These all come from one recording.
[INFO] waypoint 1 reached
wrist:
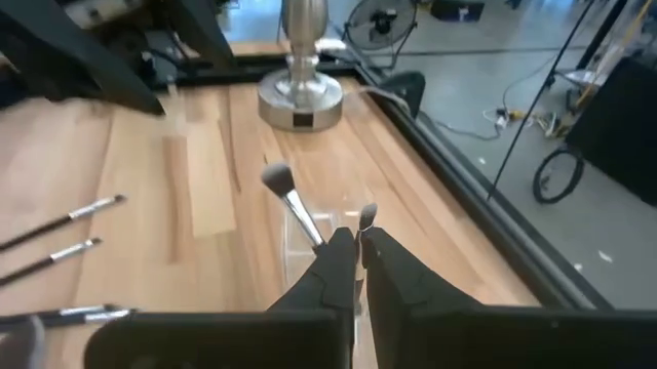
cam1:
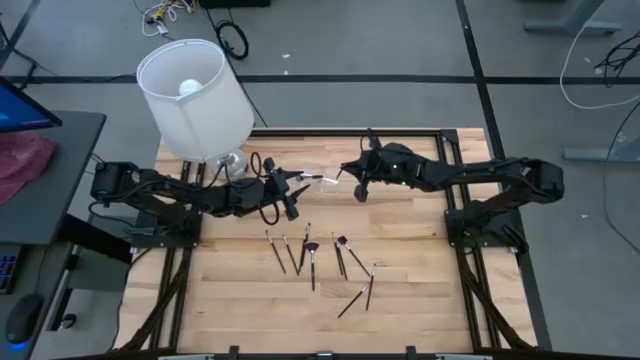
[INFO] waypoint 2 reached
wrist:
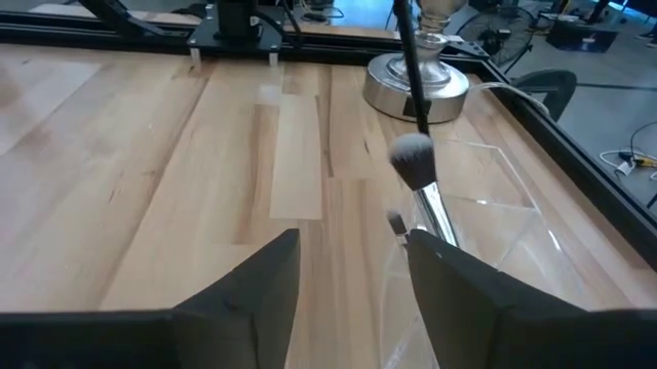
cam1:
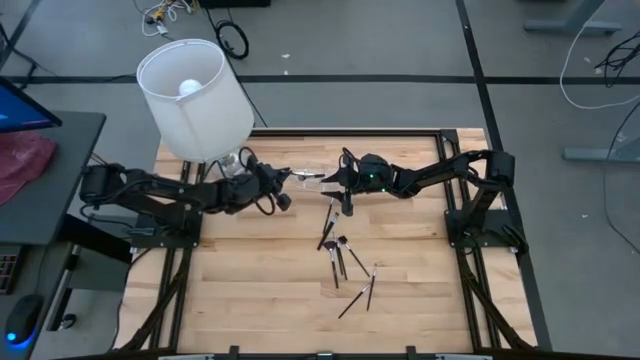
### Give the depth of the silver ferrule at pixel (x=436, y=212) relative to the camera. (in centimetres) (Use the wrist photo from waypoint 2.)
16.8 cm

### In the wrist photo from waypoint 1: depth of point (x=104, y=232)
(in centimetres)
31.5 cm

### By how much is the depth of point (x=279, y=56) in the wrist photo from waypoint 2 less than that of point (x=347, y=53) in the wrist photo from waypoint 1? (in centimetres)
15.8 cm

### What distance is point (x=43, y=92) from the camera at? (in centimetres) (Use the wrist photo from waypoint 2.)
36.1 cm

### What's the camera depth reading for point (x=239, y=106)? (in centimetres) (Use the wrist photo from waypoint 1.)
50.0 cm

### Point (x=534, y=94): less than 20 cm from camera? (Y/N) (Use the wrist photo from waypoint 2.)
N

